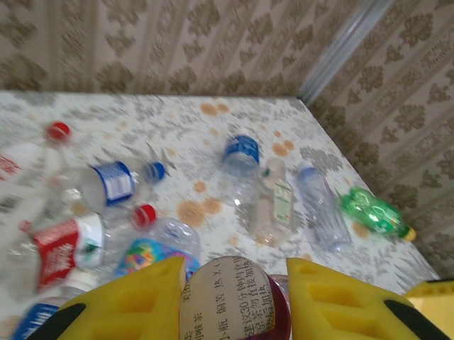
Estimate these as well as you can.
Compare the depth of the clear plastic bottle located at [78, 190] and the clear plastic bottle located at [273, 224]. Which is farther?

The clear plastic bottle located at [273, 224], by depth.

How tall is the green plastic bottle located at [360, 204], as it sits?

I'd say 6.0cm.

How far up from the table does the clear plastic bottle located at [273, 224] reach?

It's 5.9cm tall.

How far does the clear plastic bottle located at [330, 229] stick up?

It's 4.9cm tall.

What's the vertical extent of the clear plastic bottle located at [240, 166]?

I'd say 6.3cm.

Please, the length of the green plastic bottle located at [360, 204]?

It's 16.6cm long.

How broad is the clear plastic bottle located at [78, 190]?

Probably around 5.2cm.

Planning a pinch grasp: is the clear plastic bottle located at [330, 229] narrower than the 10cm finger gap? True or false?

true

